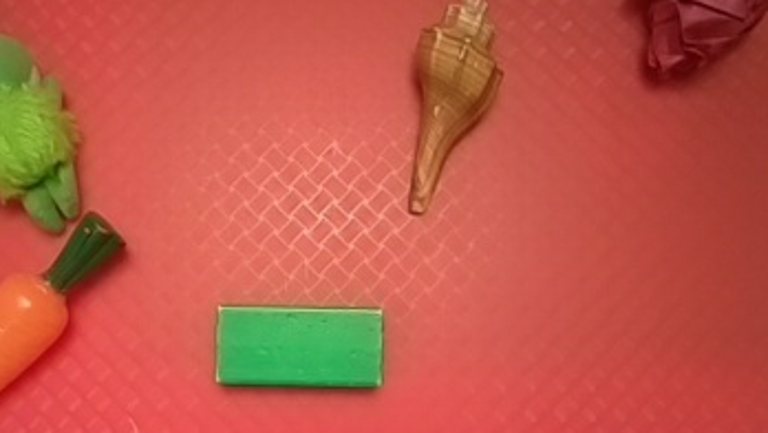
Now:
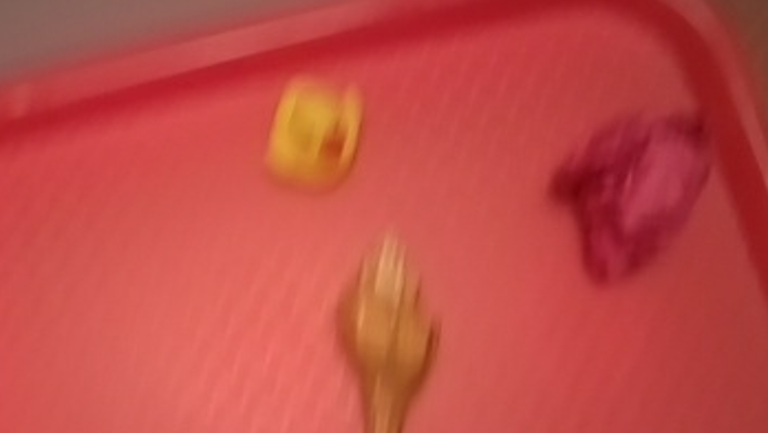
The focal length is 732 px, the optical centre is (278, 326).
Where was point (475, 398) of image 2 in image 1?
[518, 147]
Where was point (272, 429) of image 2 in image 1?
[337, 130]
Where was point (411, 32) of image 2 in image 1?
out of view
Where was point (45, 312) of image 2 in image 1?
out of view
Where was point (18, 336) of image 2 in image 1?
[141, 7]
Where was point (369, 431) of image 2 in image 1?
[420, 150]
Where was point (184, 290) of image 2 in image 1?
[291, 1]
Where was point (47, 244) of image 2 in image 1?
out of view
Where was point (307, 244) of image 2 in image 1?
out of view
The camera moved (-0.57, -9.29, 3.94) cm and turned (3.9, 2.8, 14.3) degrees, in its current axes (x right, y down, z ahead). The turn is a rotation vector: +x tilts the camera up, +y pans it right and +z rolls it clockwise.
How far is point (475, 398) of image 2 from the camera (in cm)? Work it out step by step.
Match in image 1: (518, 147)
Lens distortion: small
Corrected for the turn = (518, 147) rotated by (-3.9, -2.8, -14.3) degrees = (432, 153)
Parallax in y = 153 - 398 = -245 px
Pixels from centre = 153 - 326 = -173 px
Depth = (focal length × move down - pixels from centre × move ahead) / parallax = (732 × (-9.29) - (-173) × 3.94) / (-245) = (-6800.28 - (-681.62)) / (-245) = -6118.66 / (-245) = 25.0 cm
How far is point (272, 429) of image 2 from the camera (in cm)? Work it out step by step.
Match in image 1: (337, 130)
Lens distortion: small
Corrected for the turn = (337, 130) rotated by (-3.9, -2.8, -14.3) degrees = (258, 178)
Parallax in y = 178 - 429 = -251 px
Pixels from centre = 178 - 326 = -148 px
Depth = (focal length × move down - pixels from centre × move ahead) / parallax = (732 × (-9.29) - (-148) × 3.94) / (-251) = (-6800.28 - (-583.12)) / (-251) = -6217.16 / (-251) = 24.8 cm
